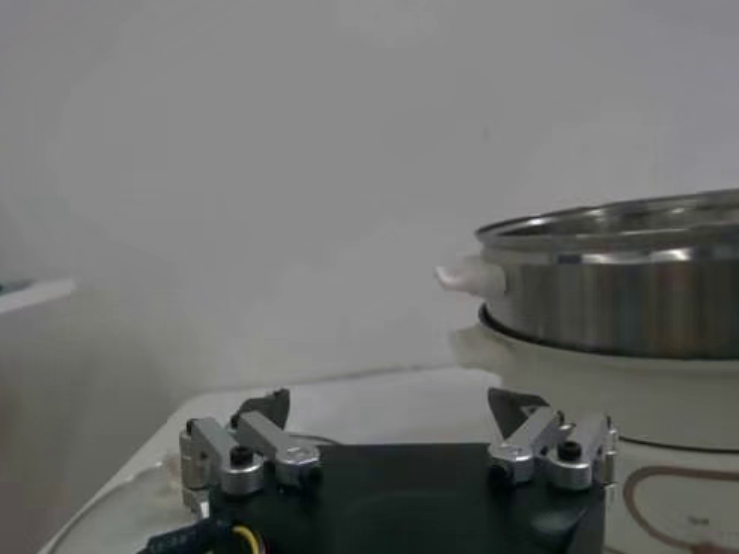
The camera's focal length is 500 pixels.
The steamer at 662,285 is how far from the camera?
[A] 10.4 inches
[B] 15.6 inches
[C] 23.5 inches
A
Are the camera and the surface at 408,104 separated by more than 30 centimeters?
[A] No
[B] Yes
B
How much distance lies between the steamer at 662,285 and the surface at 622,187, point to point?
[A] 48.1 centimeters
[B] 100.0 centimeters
A
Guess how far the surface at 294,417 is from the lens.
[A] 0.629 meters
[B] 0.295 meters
A
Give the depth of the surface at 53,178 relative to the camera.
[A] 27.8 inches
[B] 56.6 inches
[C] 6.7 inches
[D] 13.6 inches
A
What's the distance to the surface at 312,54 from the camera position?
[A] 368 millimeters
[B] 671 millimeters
B
